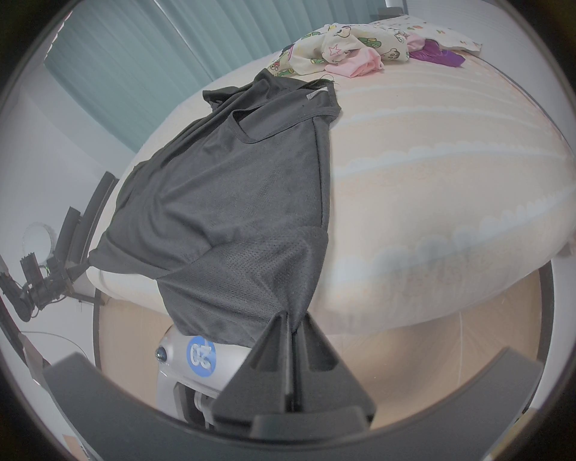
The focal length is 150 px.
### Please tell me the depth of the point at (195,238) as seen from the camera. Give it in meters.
around 0.145 m

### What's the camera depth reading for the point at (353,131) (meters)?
around 0.131 m

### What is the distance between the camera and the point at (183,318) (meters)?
around 0.134 m

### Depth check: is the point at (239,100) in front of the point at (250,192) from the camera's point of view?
no

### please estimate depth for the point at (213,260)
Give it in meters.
around 0.124 m

